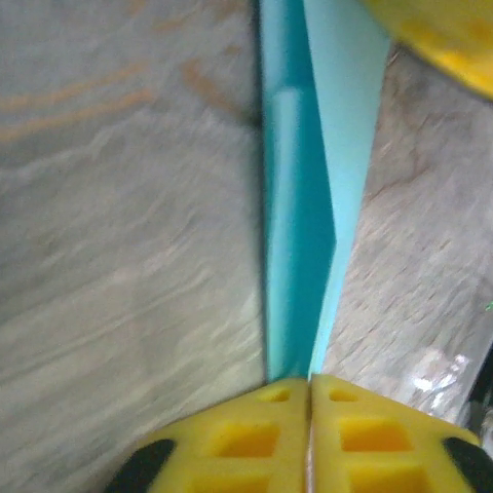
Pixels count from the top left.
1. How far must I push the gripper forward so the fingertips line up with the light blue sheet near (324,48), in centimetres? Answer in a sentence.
The forward distance from the fingertips along the tool axis to the light blue sheet near (324,48) is 2 centimetres.
